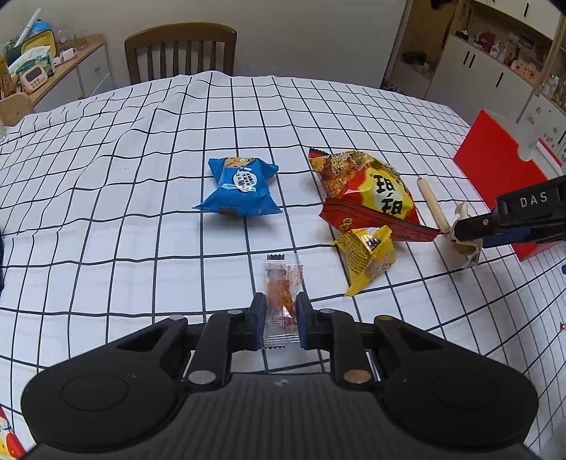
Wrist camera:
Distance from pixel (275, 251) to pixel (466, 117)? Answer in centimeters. Approx. 239.3 centimeters.
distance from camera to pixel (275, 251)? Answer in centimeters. Approx. 21.6 centimeters.
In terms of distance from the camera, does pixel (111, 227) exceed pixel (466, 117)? No.
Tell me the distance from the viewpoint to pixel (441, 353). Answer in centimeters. Approx. 6.2 centimeters.
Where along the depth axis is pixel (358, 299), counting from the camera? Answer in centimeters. Approx. 19.8 centimeters.
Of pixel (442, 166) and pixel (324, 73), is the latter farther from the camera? Yes.
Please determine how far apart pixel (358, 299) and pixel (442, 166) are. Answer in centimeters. Approx. 27.8 centimeters.
